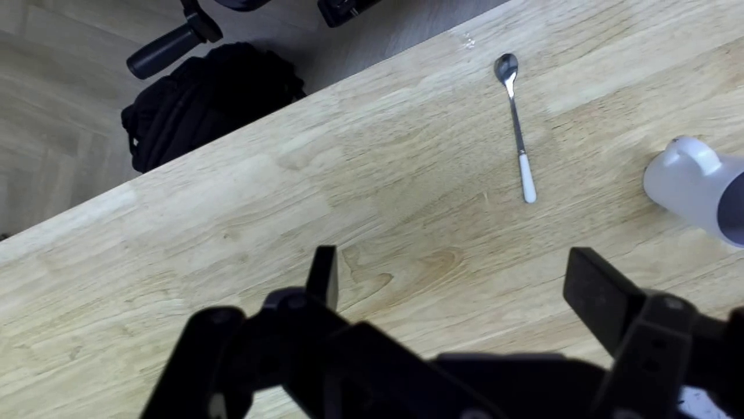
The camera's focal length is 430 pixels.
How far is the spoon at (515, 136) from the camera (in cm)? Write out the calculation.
Actual size: about 17.3 cm
Endpoints: (504, 54), (524, 200)
Apparent size = sqrt((524 - 504)^2 + (200 - 54)^2) = 147 px
Distance = focal length * actual size / apparent size = 430 * 17.3 / 147 = 50.6 cm
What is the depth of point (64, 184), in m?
1.26
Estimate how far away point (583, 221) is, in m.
0.53
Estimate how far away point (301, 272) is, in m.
0.56
